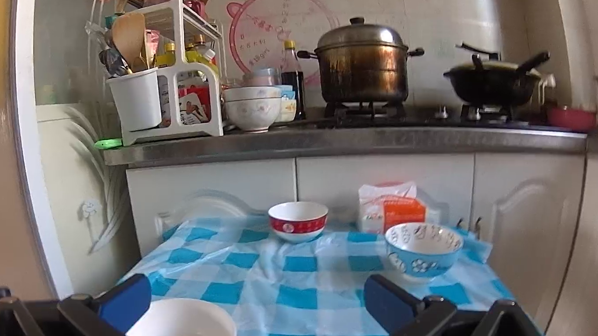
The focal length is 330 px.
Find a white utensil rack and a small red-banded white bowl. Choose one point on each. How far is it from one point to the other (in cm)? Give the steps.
White utensil rack: at (171, 18), depth ≈ 62.0 cm
Small red-banded white bowl: at (296, 222), depth ≈ 55.6 cm
Gap across the image ≈ 50.3 cm
Depth gap = 62.0 − 55.6 = 6.4 cm
Straight-line distance = √(gap across the image² + depth gap²) = √(50.3² + 6.4²) = 50.7 cm
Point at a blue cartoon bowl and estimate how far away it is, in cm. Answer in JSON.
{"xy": [415, 238], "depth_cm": 47.8}
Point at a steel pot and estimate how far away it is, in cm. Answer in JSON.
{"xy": [362, 57], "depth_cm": 71.6}
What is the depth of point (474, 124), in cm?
58.3
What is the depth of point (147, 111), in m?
0.627
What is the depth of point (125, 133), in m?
0.677
